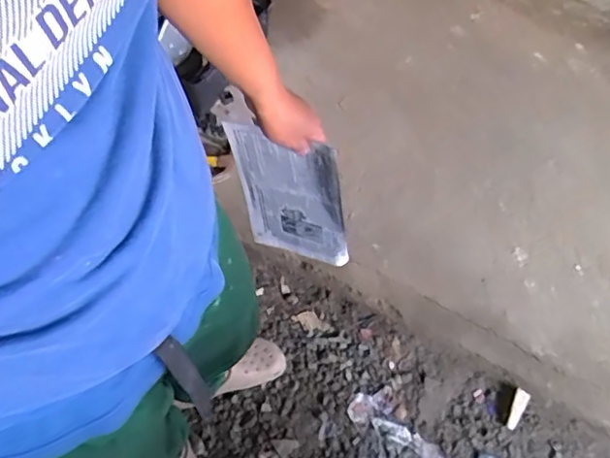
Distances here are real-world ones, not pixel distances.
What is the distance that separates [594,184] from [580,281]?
355 millimetres

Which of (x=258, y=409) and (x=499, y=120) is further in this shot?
(x=499, y=120)

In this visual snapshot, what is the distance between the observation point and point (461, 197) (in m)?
1.588

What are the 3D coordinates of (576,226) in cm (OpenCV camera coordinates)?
(71.7, -0.6, 151.8)

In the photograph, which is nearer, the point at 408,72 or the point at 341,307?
the point at 341,307

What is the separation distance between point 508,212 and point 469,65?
55.9cm

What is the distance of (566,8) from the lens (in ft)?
6.289

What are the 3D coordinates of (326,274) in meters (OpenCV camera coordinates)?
(0.053, 0.113, 1.436)

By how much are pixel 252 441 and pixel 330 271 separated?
43.8 cm

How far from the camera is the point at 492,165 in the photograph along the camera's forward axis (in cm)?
160.5

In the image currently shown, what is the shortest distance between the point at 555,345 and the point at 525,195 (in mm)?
427

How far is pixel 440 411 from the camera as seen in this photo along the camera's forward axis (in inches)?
53.61

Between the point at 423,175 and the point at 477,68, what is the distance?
1.410ft

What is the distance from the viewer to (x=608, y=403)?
127.3 cm

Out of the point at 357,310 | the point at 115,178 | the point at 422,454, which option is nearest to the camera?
the point at 115,178

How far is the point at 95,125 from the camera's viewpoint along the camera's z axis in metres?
0.306

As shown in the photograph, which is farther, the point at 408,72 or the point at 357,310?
the point at 408,72

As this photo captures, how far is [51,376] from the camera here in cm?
36.2

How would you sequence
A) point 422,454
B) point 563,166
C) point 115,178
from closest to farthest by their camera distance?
point 115,178 < point 422,454 < point 563,166

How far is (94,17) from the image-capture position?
0.270 meters

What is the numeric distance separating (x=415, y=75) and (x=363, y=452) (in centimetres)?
111.9

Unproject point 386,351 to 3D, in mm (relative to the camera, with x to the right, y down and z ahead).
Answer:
(200, 301, 1412)

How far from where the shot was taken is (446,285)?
1.459 m
